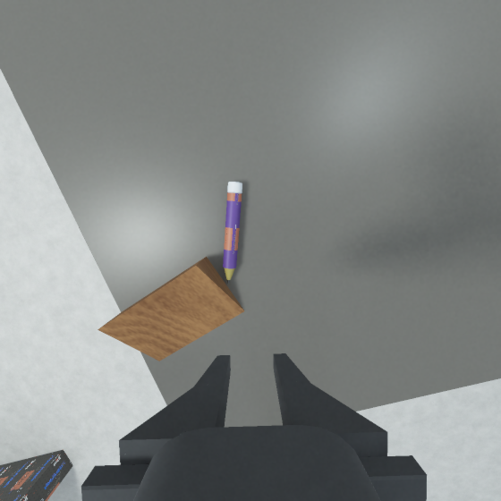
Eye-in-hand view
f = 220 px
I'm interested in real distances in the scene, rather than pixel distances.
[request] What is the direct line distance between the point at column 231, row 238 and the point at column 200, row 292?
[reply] 6.9 cm
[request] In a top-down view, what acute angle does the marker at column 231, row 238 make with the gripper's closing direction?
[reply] 84°
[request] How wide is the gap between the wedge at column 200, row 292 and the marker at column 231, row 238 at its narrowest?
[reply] 0.5 cm
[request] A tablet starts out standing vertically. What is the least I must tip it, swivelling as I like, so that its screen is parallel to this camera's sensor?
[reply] 78°
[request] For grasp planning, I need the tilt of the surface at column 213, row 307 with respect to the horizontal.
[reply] 26°
